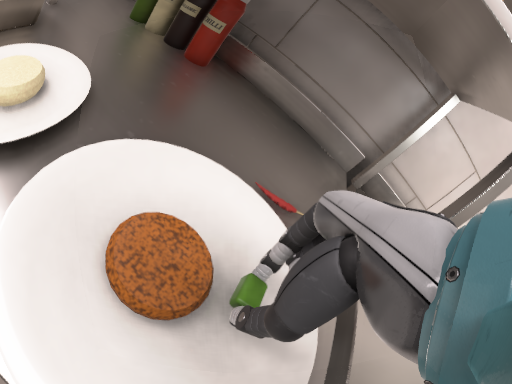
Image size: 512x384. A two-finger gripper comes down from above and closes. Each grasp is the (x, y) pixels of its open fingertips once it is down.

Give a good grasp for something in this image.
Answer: [[112, 224], [204, 307]]

